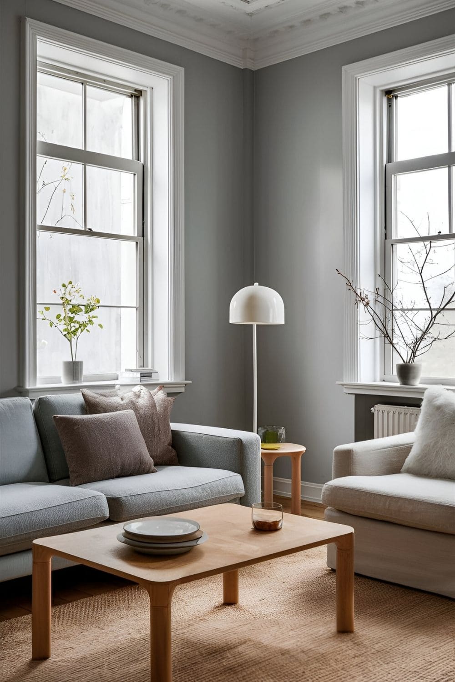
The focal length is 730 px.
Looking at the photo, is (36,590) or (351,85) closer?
(36,590)

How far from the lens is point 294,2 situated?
4570mm

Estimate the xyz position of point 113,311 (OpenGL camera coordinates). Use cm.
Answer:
(-73, 19, -469)

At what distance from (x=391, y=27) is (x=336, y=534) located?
3275mm

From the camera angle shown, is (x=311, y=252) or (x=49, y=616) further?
(x=311, y=252)

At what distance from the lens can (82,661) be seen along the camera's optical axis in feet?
7.94

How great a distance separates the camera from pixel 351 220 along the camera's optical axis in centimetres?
468

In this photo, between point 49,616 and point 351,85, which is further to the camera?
point 351,85

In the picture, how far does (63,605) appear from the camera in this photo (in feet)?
9.69

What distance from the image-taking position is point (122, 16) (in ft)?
14.5

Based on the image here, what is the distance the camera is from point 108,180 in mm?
4652

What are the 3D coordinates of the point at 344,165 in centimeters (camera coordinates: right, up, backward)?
(75, 113, -470)

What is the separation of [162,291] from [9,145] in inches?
53.1

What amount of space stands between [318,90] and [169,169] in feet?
3.73

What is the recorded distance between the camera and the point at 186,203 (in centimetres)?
486

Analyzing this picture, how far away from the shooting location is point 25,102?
12.9ft

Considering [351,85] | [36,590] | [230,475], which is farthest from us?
[351,85]

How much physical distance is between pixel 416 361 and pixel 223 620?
7.76ft

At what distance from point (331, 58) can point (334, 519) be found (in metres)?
3.03

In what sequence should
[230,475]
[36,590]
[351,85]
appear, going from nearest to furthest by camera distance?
[36,590], [230,475], [351,85]

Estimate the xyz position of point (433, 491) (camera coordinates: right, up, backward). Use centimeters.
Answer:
(87, -64, -309)

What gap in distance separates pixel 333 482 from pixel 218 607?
811 millimetres

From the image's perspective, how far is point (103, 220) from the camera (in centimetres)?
462
